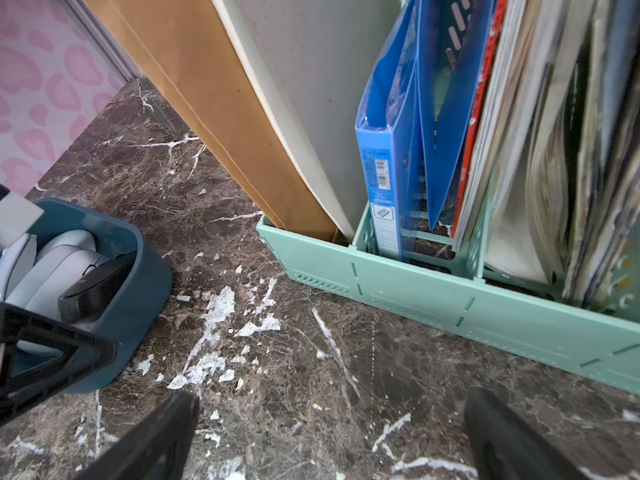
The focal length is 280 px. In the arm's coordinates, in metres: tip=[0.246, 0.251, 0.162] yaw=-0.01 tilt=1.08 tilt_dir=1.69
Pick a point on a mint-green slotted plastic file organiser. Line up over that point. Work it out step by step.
Mint-green slotted plastic file organiser: at (493, 317)
Where the gripper would land: (373, 433)
Offset right in the picture ≈ 0.089 m
Offset up in the picture ≈ 0.059 m
Picture right, in the arm's axes = (cos(yaw), sin(yaw)) = (cos(-0.01), sin(-0.01)) = (1.000, -0.010)
Picture up, in the arm's axes = (-sin(yaw), cos(yaw)) = (0.010, 1.000)
Move = offset right × picture right + offset up × picture up = 0.089 × (1.000, -0.010) + 0.059 × (0.010, 1.000) = (0.090, 0.058) m
New position = tip + move = (0.246, 0.251) + (0.090, 0.058) = (0.336, 0.309) m
Length of the move = √(0.090² + 0.058²) = 0.107 m
Lined up to begin with (within 0.02 m)? 0.107 ≥ 0.02, so no
